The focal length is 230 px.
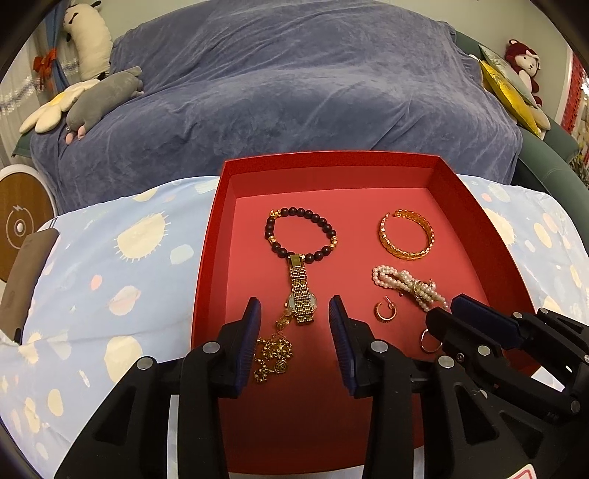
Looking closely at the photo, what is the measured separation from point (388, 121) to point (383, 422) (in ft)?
2.42

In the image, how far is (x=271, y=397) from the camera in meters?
0.13

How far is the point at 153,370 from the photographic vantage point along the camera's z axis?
0.06 meters

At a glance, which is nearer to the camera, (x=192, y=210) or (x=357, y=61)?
(x=192, y=210)

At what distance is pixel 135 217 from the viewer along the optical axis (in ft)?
0.73

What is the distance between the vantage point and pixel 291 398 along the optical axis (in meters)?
0.13

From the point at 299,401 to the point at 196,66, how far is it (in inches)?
45.67

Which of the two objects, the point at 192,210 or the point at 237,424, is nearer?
the point at 237,424

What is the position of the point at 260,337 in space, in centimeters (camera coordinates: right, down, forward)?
(-2.4, 6.2, 14.9)

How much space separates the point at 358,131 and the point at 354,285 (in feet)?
1.90

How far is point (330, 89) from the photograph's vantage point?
54.6 cm

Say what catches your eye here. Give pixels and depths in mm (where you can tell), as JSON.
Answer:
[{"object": "gold watch", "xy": [302, 300], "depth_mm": 162}, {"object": "gold chain", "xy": [272, 353]}, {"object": "blue throw", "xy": [294, 85], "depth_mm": 550}, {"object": "light blue spotted cloth", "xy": [111, 264], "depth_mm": 187}, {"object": "dark bead bracelet", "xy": [300, 235]}, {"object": "red tray", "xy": [331, 156], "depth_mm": 210}]

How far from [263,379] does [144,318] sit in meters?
0.11

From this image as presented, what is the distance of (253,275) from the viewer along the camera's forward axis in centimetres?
18.3

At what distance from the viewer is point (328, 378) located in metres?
0.13

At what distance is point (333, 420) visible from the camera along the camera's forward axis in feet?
0.38

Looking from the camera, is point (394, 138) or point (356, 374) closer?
point (356, 374)

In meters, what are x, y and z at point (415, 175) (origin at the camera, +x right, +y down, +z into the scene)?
(0.139, -0.084, 0.229)
